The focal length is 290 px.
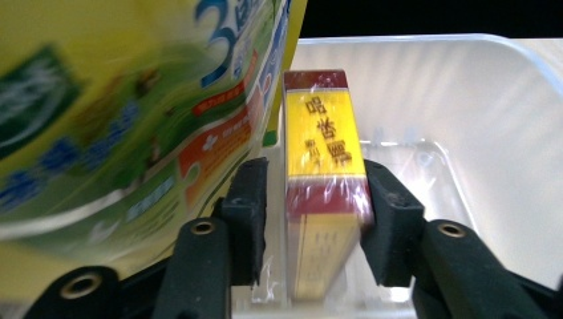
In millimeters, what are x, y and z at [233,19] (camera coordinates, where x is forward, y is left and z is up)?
(75, 13, 37)

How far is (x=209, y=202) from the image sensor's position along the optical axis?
0.116 metres

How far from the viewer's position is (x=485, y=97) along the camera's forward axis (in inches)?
7.38

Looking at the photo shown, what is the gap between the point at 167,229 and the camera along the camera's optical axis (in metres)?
0.091

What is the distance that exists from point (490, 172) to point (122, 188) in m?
0.218

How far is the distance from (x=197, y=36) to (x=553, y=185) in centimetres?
18.5

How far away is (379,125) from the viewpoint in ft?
0.749

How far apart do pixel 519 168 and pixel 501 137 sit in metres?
0.024

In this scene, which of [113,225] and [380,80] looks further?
[380,80]

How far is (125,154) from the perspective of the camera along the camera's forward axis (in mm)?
67

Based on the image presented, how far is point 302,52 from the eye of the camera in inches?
7.00

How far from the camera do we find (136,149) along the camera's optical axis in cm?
6.9

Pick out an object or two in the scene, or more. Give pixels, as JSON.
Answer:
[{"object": "clear plastic bin", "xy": [465, 100]}]

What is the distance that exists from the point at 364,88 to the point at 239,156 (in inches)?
4.55

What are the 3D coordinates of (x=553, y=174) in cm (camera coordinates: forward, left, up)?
(14.9, -14.1, -0.8)

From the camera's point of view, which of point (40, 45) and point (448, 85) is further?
point (448, 85)

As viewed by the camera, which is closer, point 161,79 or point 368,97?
point 161,79

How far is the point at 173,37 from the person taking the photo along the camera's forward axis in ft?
0.208
